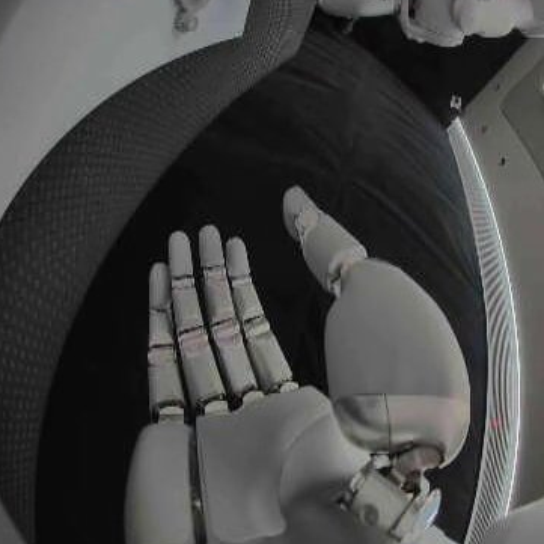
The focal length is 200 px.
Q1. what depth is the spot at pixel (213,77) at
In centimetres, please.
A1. 27

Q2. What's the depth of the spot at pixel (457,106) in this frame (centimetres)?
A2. 151

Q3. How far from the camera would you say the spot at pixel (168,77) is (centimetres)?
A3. 18

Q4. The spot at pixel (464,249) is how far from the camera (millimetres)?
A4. 1002

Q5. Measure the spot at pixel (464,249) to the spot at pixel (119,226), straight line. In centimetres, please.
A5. 173

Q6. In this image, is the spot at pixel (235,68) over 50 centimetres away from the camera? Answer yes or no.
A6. No.

